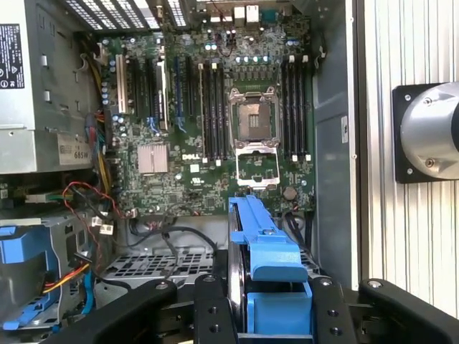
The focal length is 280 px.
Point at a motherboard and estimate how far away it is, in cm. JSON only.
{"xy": [208, 110], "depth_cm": 43.0}
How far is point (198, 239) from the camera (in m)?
0.454
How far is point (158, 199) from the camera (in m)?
0.442
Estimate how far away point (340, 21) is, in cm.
30.7
